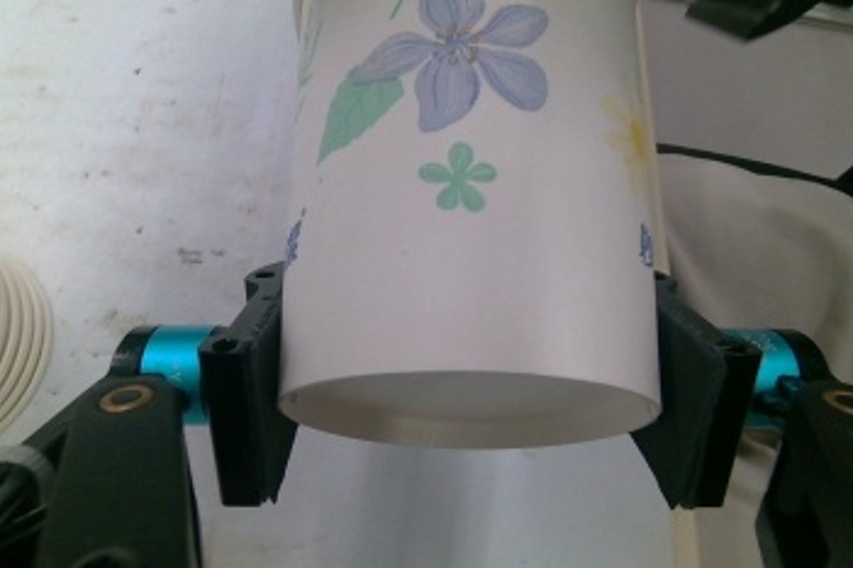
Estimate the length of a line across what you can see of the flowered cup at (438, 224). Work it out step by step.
Physical size ≈ 4.8 cm
Opposite edges: (291, 224), (656, 224)
Size in pixels = 656 − 291 = 365 px
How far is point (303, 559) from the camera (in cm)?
15.5
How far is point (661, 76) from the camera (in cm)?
100.6
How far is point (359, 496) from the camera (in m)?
0.161
